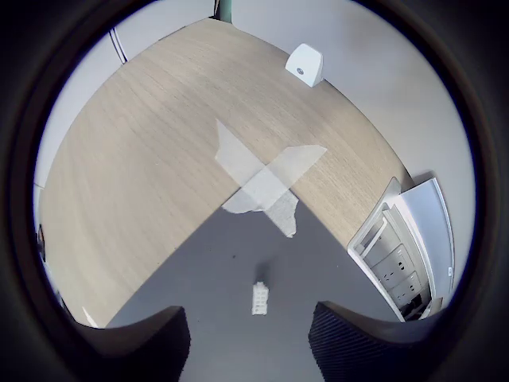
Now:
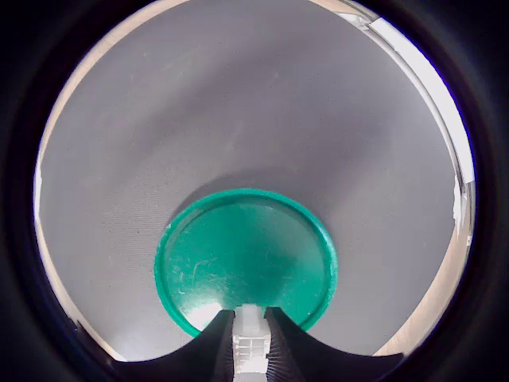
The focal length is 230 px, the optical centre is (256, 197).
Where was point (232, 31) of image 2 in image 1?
[251, 337]
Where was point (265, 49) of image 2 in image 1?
[271, 349]
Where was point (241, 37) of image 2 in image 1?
[257, 342]
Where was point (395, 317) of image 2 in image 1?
out of view
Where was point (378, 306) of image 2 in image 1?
out of view
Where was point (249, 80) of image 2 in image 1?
[263, 363]
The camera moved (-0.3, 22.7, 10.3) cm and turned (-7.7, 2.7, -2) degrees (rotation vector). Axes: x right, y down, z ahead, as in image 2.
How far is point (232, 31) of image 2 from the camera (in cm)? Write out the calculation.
Same point in image 1: (251, 337)
Lens distortion: too large to triangulate
Depth by eye ≈ 9.9 cm
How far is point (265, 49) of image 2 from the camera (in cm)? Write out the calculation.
Same point in image 1: (271, 349)
Lens distortion: too large to triangulate
Depth by eye ≈ 10.1 cm
